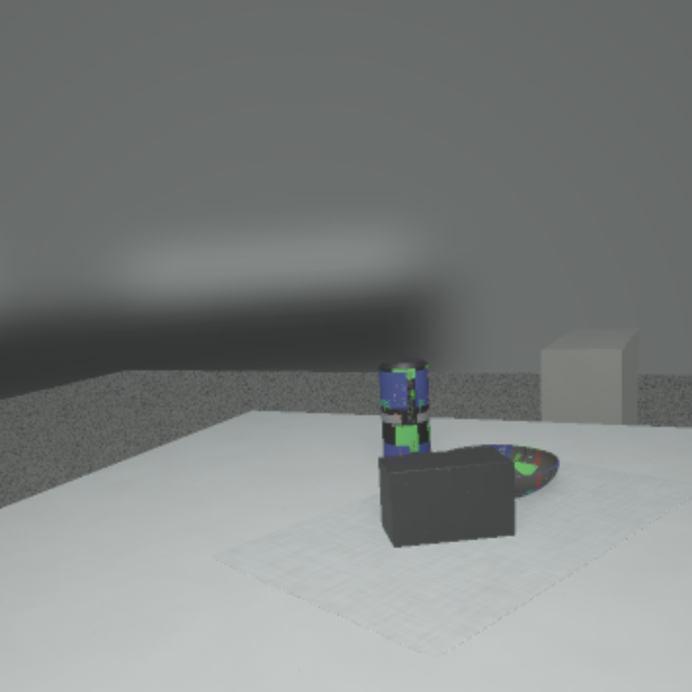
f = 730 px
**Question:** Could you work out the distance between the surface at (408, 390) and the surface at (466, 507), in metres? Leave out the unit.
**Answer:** 0.18

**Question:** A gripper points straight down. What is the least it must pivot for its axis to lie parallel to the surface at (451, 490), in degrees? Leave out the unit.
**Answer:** 0

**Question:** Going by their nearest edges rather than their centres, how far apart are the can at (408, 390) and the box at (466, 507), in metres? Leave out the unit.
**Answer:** 0.11

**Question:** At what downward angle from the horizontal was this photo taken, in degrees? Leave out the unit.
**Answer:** 7

